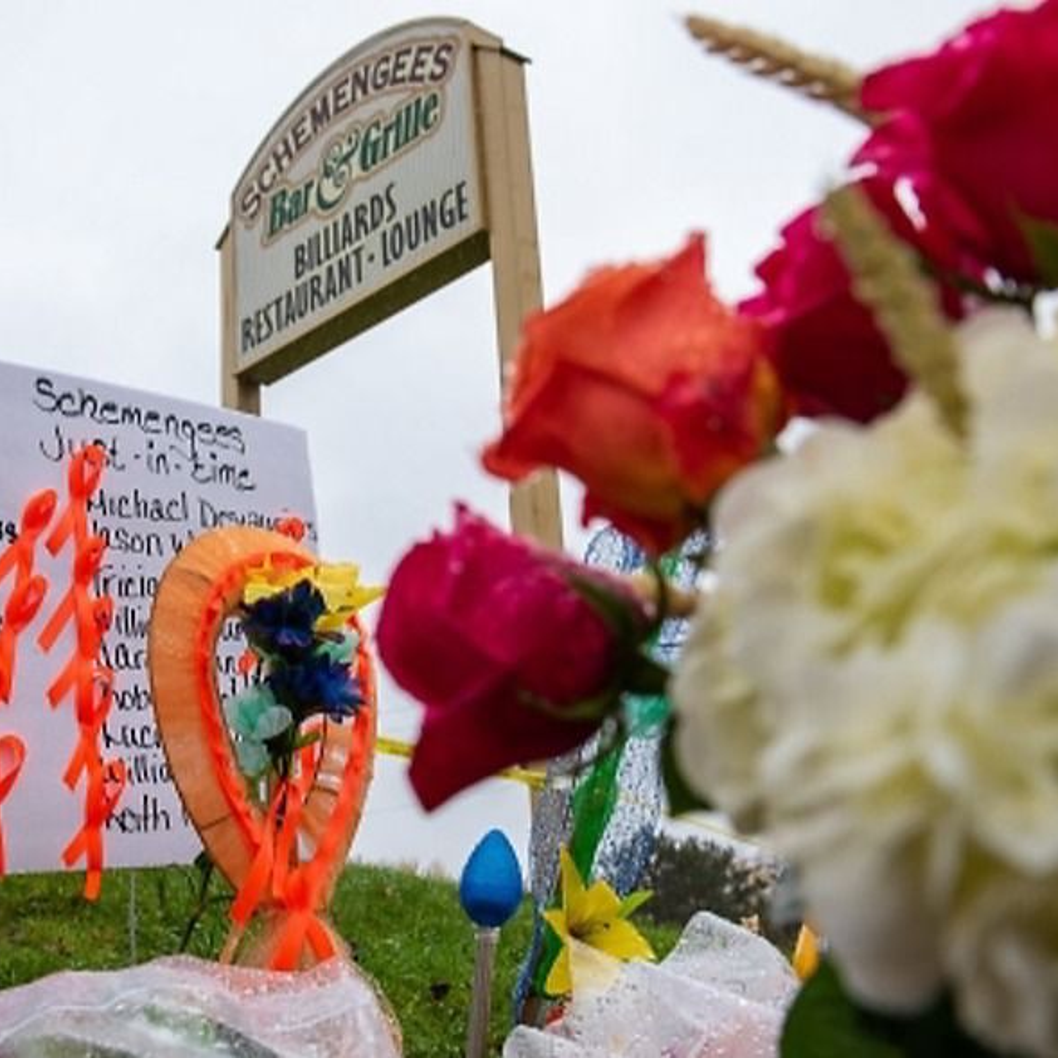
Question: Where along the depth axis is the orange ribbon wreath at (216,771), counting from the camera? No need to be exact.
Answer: 3.0 m

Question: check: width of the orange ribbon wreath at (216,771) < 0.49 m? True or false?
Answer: true

